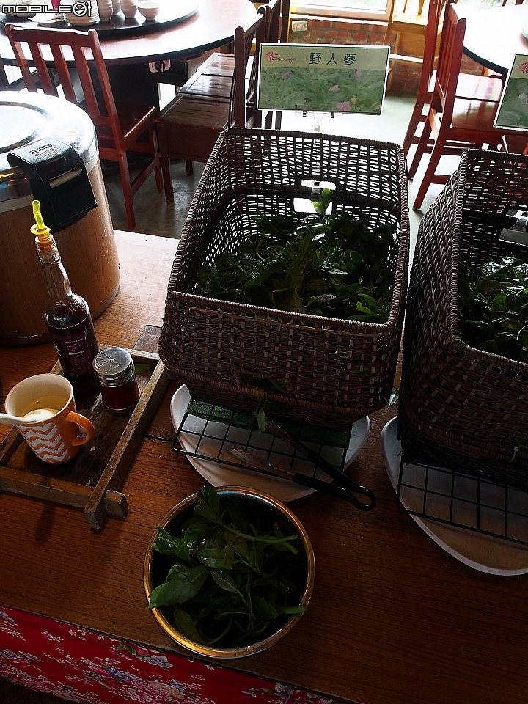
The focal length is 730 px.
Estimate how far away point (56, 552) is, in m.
0.961
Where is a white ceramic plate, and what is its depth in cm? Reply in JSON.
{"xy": [239, 443], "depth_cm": 103.7}
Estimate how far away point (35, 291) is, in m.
1.127
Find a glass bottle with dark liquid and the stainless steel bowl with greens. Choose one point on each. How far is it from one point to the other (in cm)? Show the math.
Glass bottle with dark liquid: pixel (65, 313), depth ~ 106.2 cm
Stainless steel bowl with greens: pixel (228, 571), depth ~ 85.2 cm
Gap in the image plane ~ 39.9 cm
Depth gap = 106.2 - 85.2 = 21.0 cm
Total distance = sqrt(gap in the image plane**2 + depth gap**2) = sqrt(39.9**2 + 21.0**2) = 45.1 cm
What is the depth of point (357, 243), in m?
1.120
